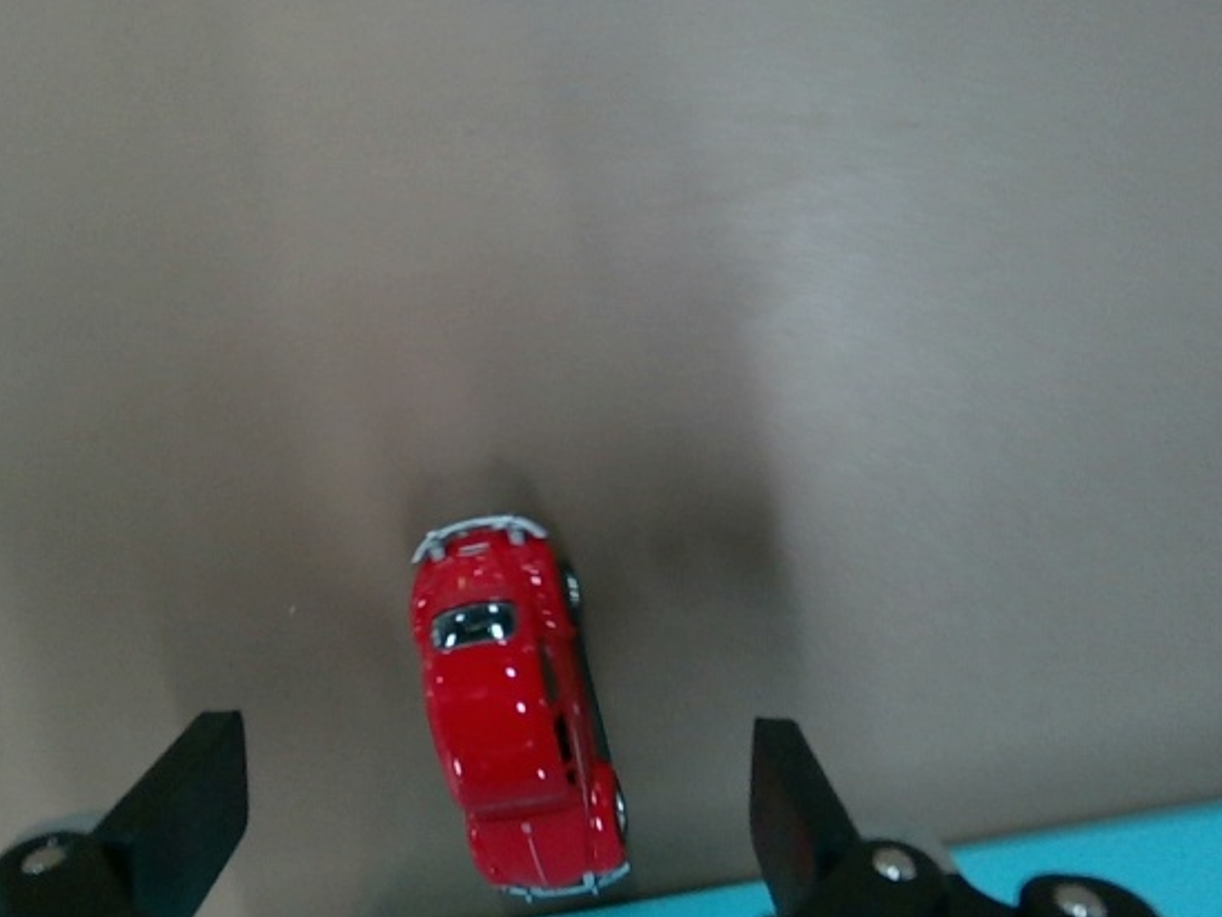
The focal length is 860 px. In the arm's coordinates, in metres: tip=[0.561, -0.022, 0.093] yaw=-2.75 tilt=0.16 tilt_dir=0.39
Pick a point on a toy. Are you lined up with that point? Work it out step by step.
Toy: at (497, 602)
Where the gripper would land: (566, 612)
Error right in the picture ≈ -0.017 m
Error up in the picture ≈ 0.006 m
Picture right, in the arm's axes = (cos(yaw), sin(yaw)) = (cos(-2.75), sin(-2.75)) = (-0.924, -0.382)
Picture up, in the arm's axes = (-sin(yaw), cos(yaw)) = (0.382, -0.924)
Move = error right × picture right + error up × picture up = -0.017 × (-0.924, -0.382) + 0.006 × (0.382, -0.924) = (0.018, 0.001) m
New position = tip + move = (0.561, -0.022) + (0.018, 0.001) = (0.579, -0.021) m
Length of the move = √(0.018² + 0.001²) = 0.018 m
Lined up (within 0.02 m)? 0.018 < 0.02, so yes
